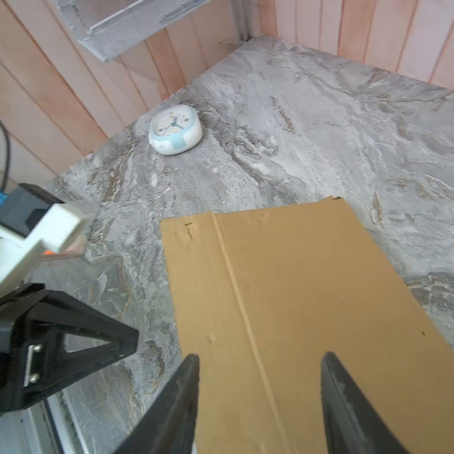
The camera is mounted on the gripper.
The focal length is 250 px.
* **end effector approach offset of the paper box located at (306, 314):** 3 inches
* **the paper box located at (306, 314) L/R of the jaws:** right
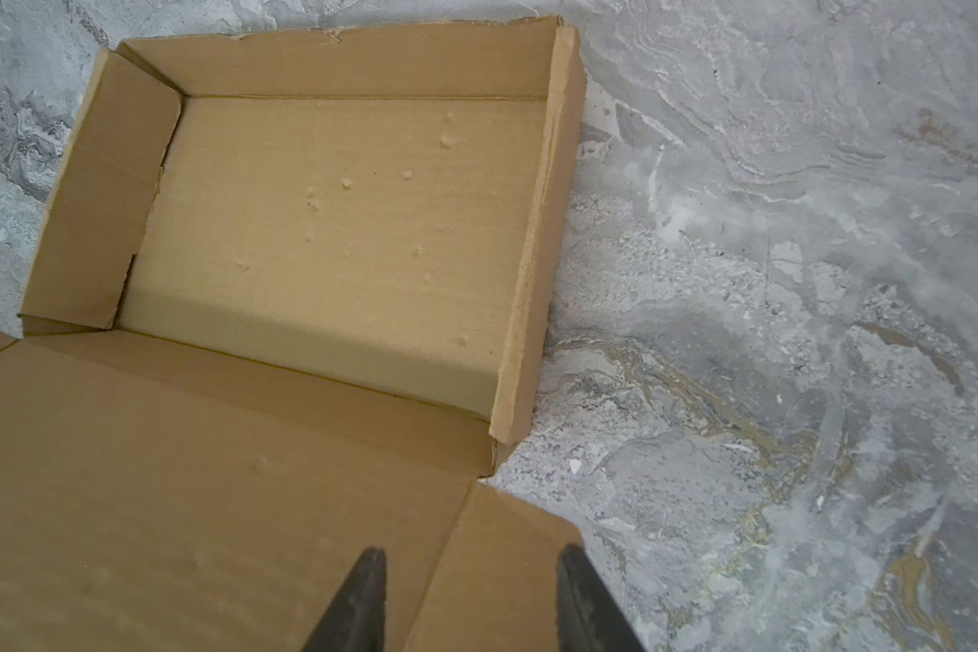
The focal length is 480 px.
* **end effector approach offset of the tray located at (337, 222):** 8 inches
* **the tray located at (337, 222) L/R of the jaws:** left
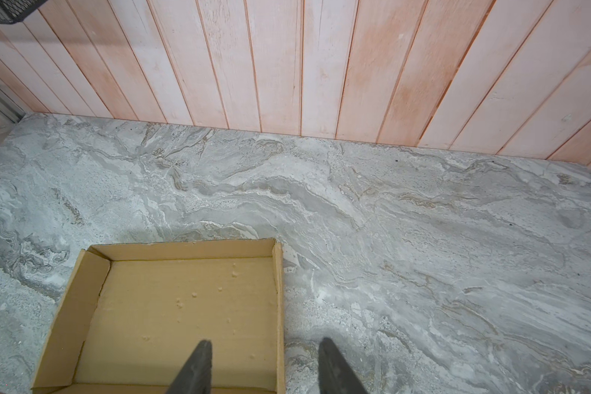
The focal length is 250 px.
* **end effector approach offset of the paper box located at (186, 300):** 8 inches
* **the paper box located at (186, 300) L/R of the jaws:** left
